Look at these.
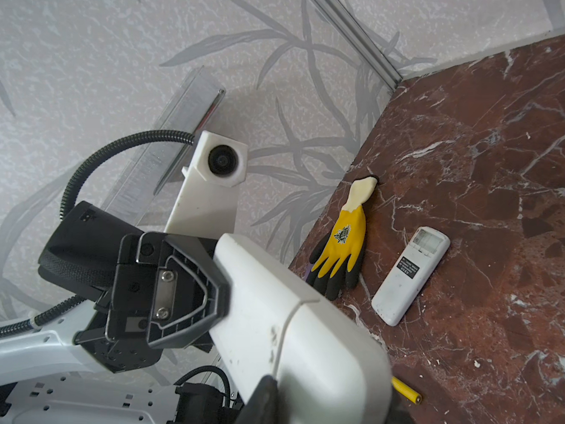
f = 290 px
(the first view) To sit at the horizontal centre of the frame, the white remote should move left.
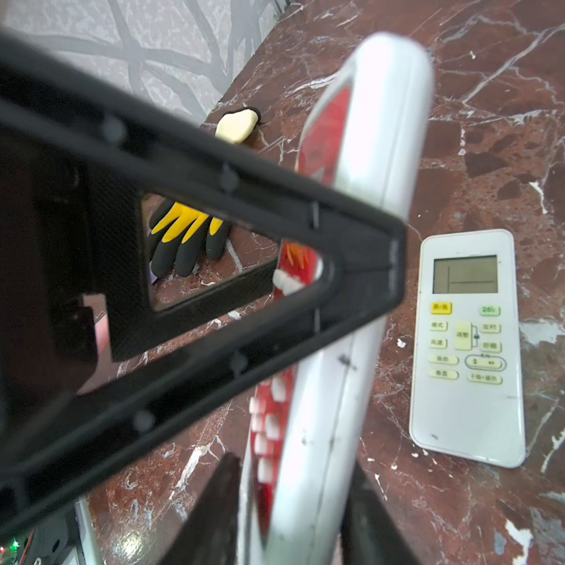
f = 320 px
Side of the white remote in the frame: right.
